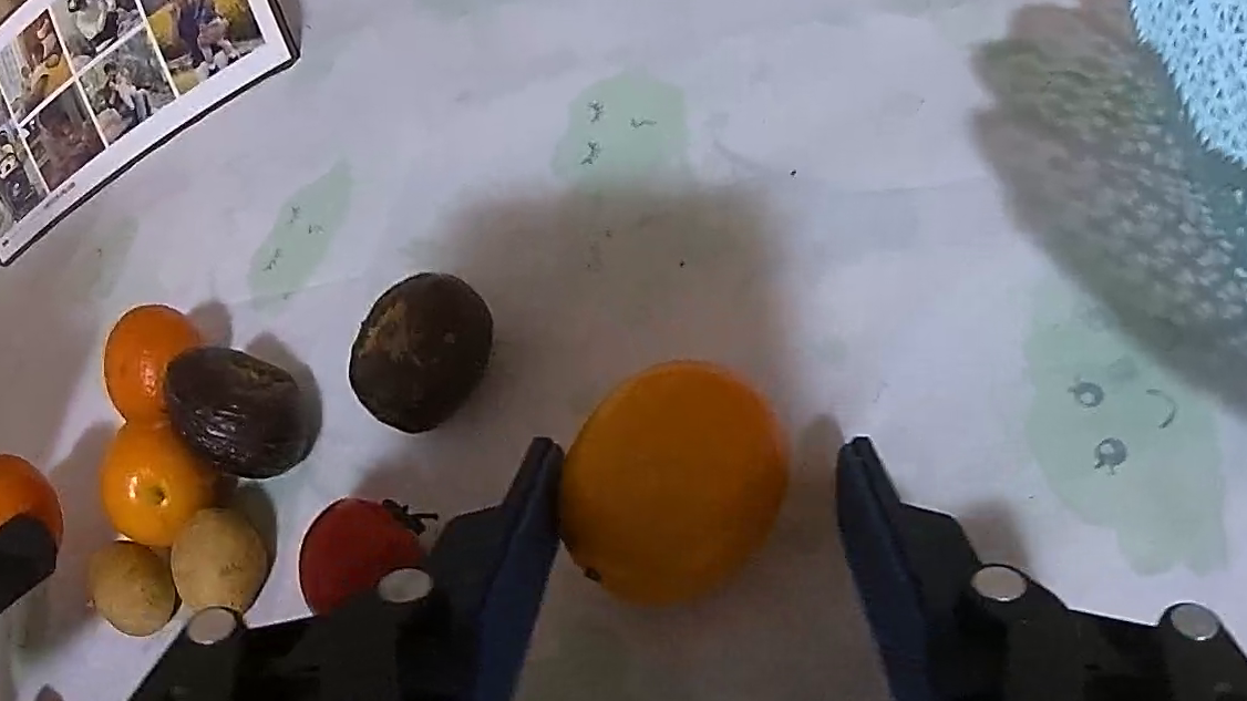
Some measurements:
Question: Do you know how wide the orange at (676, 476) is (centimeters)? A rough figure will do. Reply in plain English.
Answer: The orange at (676, 476) is approximately 4 centimeters in width.

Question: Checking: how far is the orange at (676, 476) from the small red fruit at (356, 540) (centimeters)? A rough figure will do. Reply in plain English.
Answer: Measured in 3D, the distance from the orange at (676, 476) to the small red fruit at (356, 540) is 6 centimeters.

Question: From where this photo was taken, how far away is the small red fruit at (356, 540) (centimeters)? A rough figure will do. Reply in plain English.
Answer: The estimated depth of the small red fruit at (356, 540) from the camera is 11 centimeters.

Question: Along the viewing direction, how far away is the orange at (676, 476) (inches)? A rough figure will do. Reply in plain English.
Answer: The orange at (676, 476) is at a depth of 4 inches.

